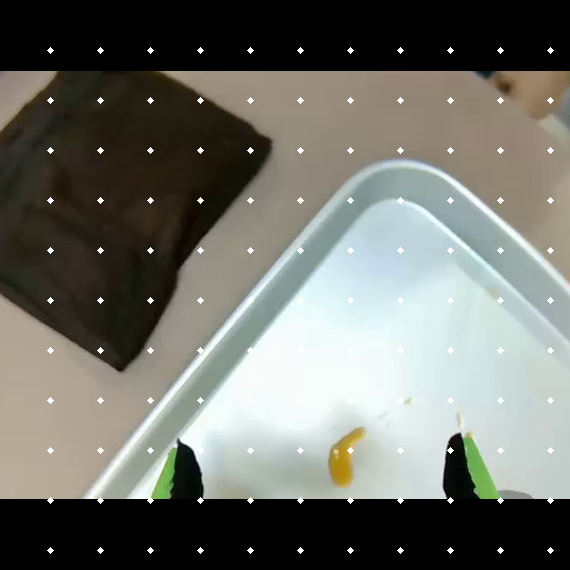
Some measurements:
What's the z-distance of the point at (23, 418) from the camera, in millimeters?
Around 225 mm

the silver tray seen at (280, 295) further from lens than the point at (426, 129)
No

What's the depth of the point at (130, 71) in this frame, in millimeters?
Around 274 mm

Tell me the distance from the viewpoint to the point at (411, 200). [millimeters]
Around 274 mm

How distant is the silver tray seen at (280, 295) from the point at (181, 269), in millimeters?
Around 59 mm

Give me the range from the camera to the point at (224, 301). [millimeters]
Around 252 mm

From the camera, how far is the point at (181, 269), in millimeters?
Around 254 mm

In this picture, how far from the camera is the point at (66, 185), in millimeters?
Around 250 mm

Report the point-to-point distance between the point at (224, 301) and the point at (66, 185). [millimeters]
Around 120 mm

